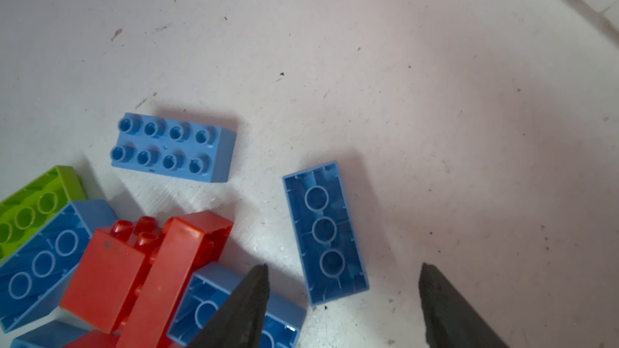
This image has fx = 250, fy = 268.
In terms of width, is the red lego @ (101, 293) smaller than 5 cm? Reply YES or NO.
YES
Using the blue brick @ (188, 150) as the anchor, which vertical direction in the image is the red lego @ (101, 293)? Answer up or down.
down
